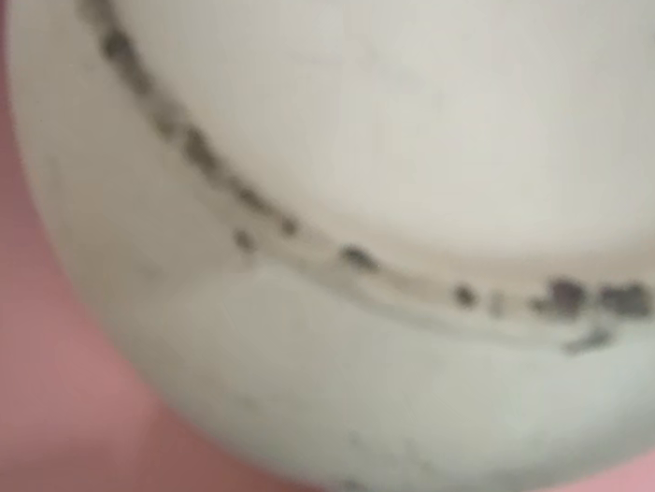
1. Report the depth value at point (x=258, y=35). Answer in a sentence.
The estimated depth of point (x=258, y=35) from the camera is 4.8 centimeters.
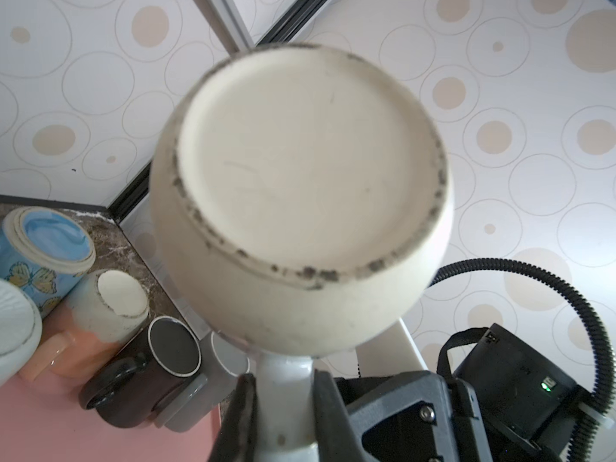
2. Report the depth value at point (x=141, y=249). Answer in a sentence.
The estimated depth of point (x=141, y=249) from the camera is 64.2 centimeters.
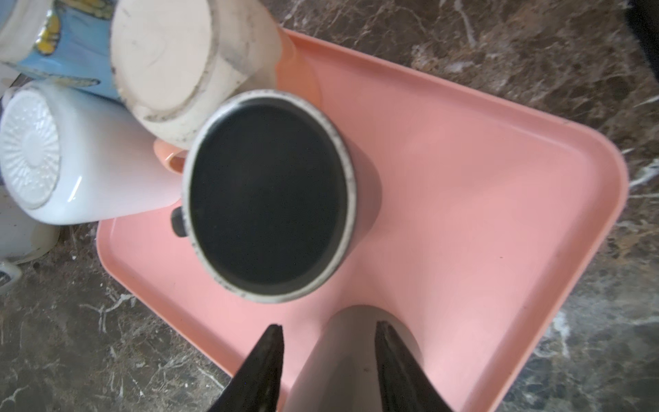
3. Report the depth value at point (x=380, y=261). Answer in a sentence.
The estimated depth of point (x=380, y=261) from the camera is 17.3 centimeters.
